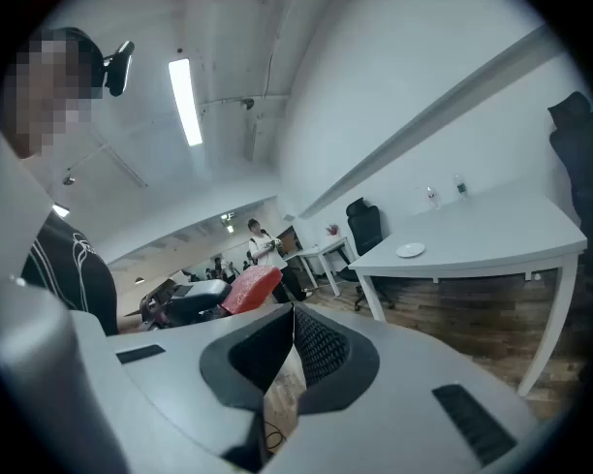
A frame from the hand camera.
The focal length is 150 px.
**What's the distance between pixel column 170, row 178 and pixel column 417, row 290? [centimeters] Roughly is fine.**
approx. 442cm

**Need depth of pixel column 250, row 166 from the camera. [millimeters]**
approx. 3024mm

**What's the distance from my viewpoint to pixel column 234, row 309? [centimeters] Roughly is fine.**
approx. 12cm

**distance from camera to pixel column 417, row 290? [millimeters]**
approx. 1211mm

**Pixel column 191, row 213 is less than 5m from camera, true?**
yes

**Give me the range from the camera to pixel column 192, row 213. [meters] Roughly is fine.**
approx. 2.49m

